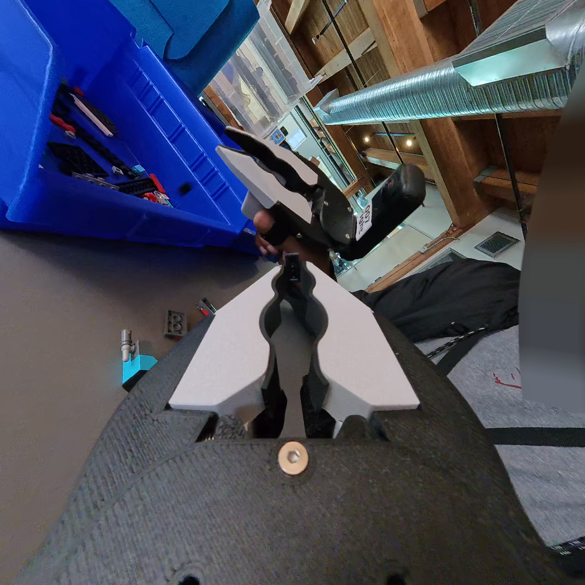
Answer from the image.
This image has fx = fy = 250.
Let me know the depth of point column 445, row 90.
a: 338 cm
b: 218 cm
b: 218 cm
distance from camera to point column 491, row 90?
a: 469 cm
b: 182 cm
c: 292 cm
b: 182 cm
From where this photo was taken, how far away is point column 532, row 37?
a: 249 cm
b: 36 cm
c: 130 cm
d: 68 cm
c: 130 cm
Please give distance of point column 532, row 72 from point column 174, row 150.
a: 225 cm
b: 125 cm
a: 225 cm
How far does point column 161, row 115 sit from point column 491, row 90?
a: 256 cm
b: 495 cm
a: 256 cm
Distance of point column 445, row 90 relative to point column 62, row 348?
a: 313 cm
b: 675 cm
c: 145 cm
d: 67 cm
a: 313 cm
